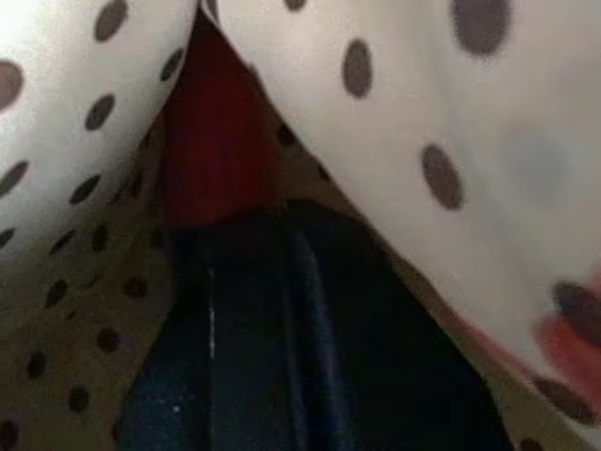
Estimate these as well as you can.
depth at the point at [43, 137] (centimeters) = 6.6
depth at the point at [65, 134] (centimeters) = 6.9
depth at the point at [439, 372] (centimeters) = 6.5
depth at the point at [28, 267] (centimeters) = 7.6
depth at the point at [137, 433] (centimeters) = 6.1
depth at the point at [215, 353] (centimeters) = 6.3
